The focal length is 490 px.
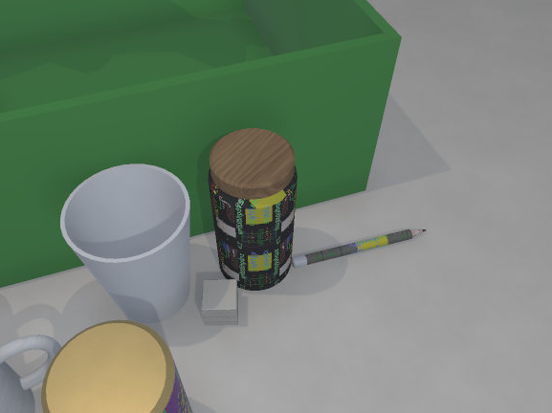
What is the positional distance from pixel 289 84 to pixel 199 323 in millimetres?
206

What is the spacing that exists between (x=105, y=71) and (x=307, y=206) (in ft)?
1.110

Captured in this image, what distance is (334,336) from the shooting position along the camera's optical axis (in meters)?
0.401

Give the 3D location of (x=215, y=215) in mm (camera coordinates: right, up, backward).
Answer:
(-45, -7, -368)

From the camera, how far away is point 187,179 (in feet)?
1.336

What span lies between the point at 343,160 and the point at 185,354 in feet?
0.731

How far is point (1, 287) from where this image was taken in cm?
42.4

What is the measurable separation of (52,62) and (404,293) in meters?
0.534

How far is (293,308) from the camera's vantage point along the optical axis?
417mm

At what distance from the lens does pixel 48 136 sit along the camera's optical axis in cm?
33.1

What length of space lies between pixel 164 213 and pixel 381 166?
247mm

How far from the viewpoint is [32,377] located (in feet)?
1.141

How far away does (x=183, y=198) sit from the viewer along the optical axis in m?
0.357

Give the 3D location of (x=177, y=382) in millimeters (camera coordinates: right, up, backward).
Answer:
(-57, -102, -278)

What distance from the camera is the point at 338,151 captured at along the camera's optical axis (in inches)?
17.63

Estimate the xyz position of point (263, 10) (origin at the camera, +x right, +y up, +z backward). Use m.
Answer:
(-0.017, 0.254, -0.648)

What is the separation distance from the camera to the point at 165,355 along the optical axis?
0.897ft
